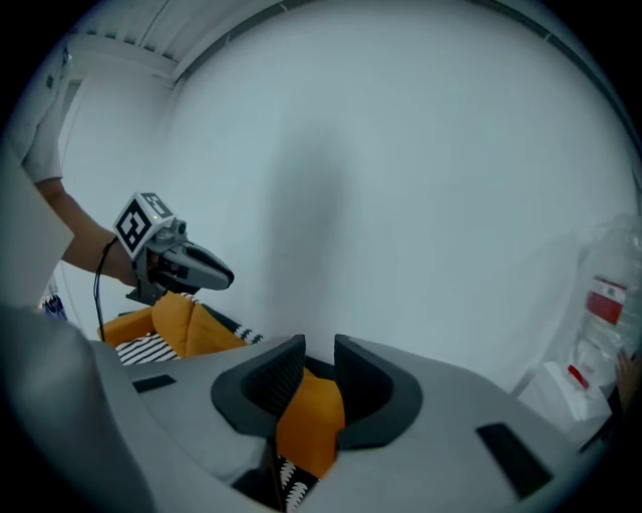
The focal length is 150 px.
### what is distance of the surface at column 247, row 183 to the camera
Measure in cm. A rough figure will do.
It's 56 centimeters away.

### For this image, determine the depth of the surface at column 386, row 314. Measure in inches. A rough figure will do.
Roughly 17 inches.

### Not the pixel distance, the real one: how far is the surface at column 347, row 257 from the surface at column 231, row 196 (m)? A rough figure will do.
Around 0.58 meters, point to point.

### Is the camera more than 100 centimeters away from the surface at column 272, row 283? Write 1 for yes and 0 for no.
0

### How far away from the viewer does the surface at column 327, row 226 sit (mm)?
I'd estimate 466 millimeters.

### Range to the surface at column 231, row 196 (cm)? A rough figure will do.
The depth is 60 centimeters.

